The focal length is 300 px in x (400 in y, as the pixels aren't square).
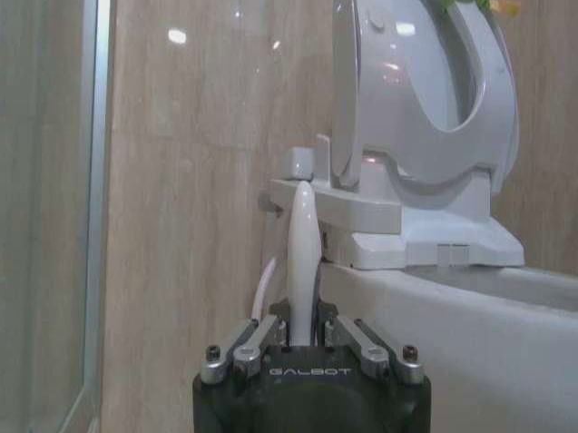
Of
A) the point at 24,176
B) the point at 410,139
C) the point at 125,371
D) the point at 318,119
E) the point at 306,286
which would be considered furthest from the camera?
the point at 318,119

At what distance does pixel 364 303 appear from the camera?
40.0 centimetres

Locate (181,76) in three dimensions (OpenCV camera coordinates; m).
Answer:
(-0.269, -0.262, 0.734)

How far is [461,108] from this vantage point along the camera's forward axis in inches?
25.02

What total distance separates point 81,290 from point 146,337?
0.157 m

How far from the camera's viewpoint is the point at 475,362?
0.285 metres

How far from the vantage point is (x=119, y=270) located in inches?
26.60

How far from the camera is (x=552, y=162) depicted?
2.631 ft

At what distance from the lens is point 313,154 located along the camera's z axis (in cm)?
65.5

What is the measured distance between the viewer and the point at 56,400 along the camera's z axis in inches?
21.73

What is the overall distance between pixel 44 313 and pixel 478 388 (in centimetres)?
63.1

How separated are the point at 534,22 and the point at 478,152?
541mm

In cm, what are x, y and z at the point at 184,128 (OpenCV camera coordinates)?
(-26.0, -16.5, 73.4)

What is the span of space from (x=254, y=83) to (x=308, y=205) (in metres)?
0.671

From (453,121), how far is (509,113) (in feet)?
0.336

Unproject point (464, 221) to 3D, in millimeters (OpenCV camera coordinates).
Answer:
(359, 6, 598)

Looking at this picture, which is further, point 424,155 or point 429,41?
point 429,41

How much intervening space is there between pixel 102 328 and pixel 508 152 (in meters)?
0.924

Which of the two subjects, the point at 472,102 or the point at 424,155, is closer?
the point at 424,155

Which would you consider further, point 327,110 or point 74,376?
point 327,110

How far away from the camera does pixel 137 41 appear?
70.1 cm

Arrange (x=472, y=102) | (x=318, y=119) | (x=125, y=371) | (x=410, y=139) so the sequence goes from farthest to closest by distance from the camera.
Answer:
(x=318, y=119)
(x=125, y=371)
(x=472, y=102)
(x=410, y=139)

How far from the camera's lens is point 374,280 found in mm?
401
